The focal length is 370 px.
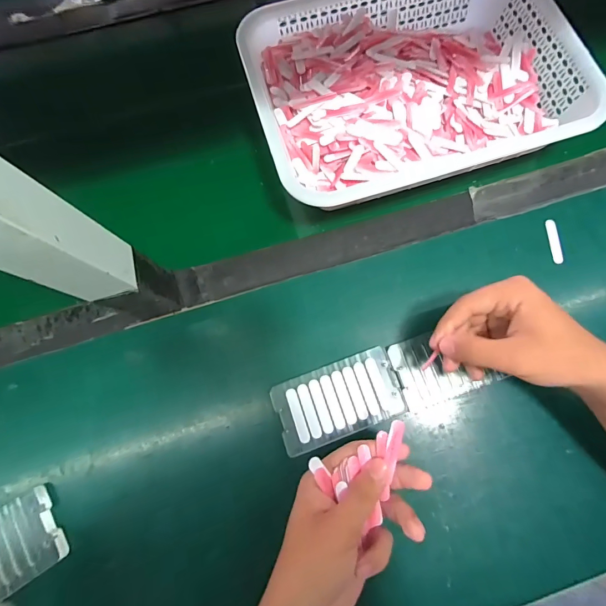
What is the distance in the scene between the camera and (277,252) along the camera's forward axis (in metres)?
0.415

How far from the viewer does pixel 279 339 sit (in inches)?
15.62

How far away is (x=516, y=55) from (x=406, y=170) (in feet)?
0.769

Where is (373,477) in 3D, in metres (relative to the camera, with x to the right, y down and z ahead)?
(0.055, 0.132, 0.295)

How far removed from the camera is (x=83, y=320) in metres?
0.426

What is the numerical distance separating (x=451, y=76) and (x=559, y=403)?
38.3 cm

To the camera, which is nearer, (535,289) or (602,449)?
(535,289)

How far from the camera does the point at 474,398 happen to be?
36.6 cm

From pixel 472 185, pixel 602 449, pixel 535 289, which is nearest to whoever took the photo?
pixel 535 289

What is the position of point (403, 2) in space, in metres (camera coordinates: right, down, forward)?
(0.126, -0.378, 0.421)

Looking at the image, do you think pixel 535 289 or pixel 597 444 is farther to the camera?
pixel 597 444

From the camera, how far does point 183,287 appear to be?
41.4 centimetres

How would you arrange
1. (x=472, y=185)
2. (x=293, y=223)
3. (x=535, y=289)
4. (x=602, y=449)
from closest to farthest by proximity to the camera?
(x=535, y=289) → (x=602, y=449) → (x=472, y=185) → (x=293, y=223)

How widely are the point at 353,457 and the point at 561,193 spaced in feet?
1.231

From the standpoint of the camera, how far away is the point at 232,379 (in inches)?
15.67

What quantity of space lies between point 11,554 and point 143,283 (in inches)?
10.51

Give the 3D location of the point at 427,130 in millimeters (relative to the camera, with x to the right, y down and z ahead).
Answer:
(133, -186, 370)

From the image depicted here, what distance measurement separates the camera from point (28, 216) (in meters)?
0.218

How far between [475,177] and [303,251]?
8.97 inches

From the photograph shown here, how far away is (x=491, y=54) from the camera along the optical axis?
42.6 cm

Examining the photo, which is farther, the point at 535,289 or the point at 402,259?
the point at 402,259

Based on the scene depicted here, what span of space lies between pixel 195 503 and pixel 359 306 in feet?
0.822

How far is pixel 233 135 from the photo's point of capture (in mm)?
546
